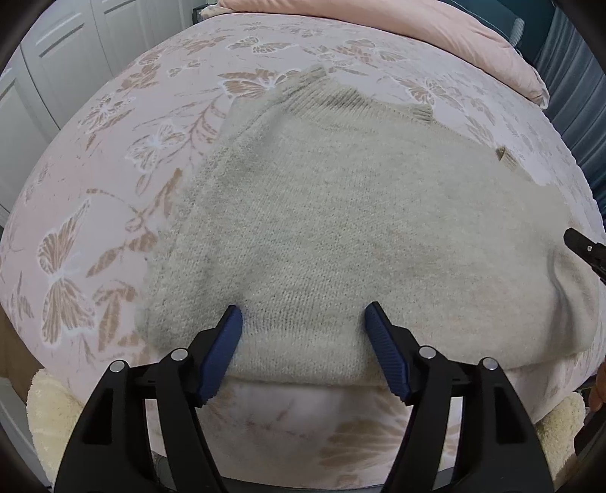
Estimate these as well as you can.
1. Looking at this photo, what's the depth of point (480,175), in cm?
18.2 cm
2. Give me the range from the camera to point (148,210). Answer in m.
0.153 m
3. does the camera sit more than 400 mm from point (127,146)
No
